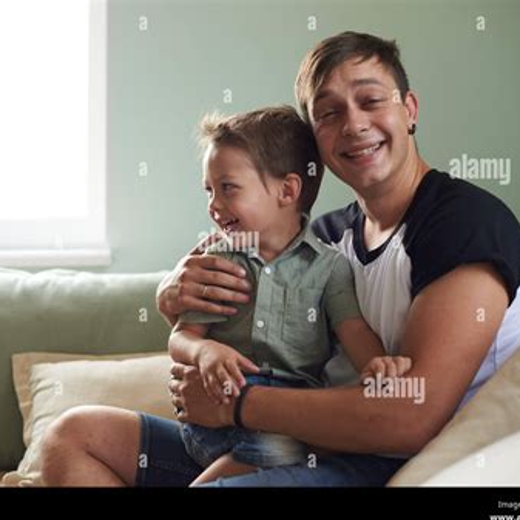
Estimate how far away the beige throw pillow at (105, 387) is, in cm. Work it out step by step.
Endpoints: (20, 413), (172, 413)
Actual size ≈ 24.1 cm
Size in pixels = 172 − 20 = 152 px
Focal length ≈ 980 px
Distance from the camera = focal length × actual size / size in pixels = 980 × 24.1 / 152 = 155.4 cm
